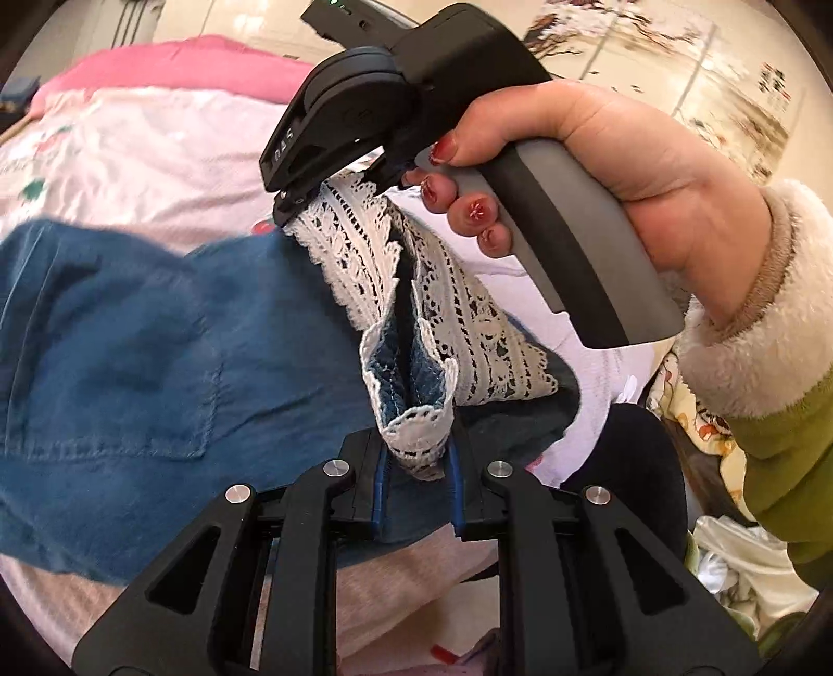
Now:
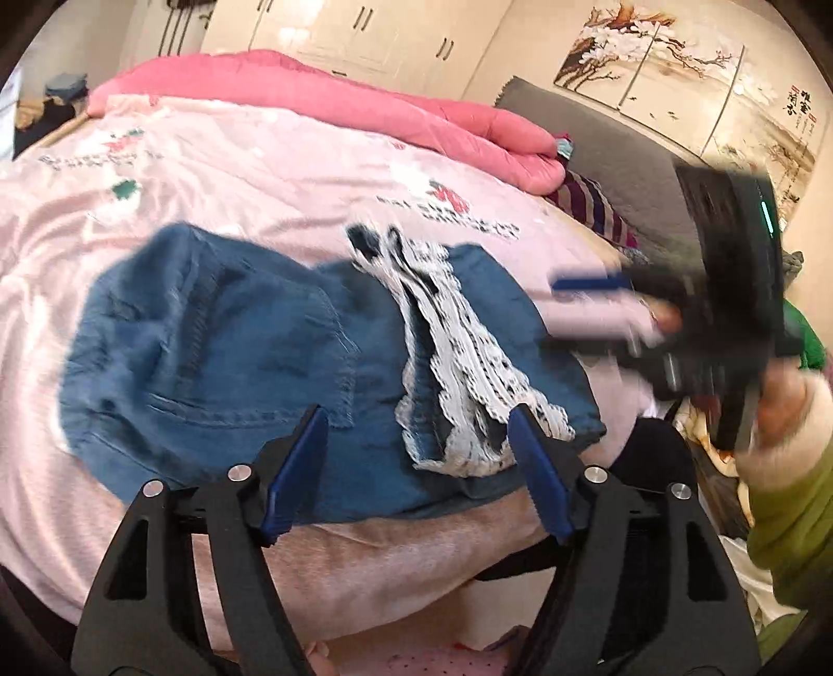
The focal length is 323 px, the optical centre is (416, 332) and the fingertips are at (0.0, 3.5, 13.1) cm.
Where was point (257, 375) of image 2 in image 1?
[90, 393]
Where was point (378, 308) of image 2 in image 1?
[257, 294]
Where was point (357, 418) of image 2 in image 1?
[218, 441]
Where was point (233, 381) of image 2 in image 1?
[60, 403]
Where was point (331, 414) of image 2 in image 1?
[179, 439]
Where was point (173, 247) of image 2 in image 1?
[19, 248]
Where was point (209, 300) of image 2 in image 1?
[39, 306]
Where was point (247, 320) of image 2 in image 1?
[89, 324]
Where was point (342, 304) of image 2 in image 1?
[213, 293]
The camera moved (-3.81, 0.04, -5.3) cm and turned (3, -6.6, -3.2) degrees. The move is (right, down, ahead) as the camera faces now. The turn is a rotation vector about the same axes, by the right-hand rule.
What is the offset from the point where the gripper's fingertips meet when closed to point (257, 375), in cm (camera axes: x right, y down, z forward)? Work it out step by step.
Same point in image 1: (90, 393)
Lens distortion: too large to triangulate
Depth ~ 12.9 cm
Right of the camera ~ -7.0 cm
Down from the camera ~ 1.9 cm
From the fingertips = (right, down, depth) - fingertips = (-7.0, 1.9, 12.9) - (0.0, 3.5, 13.1) = (-7.0, -1.6, -0.2) cm
Would the fingertips close on that exact spot? no
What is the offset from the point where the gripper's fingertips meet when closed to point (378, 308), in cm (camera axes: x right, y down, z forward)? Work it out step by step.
Same point in image 1: (257, 294)
Lens distortion: too large to triangulate
Depth ~ 20.2 cm
Right of the camera = (x - centre x) * depth / focal length = (378 - 416) * 20.2 / 323 = -2.4 cm
Down from the camera = (y - centre y) * depth / focal length = (308 - 332) * 20.2 / 323 = -1.5 cm
From the fingertips = (right, down, depth) - fingertips = (-2.4, -1.5, 20.2) - (0.0, 3.5, 13.1) = (-2.4, -5.0, 7.1) cm
Would the fingertips close on that exact spot? no
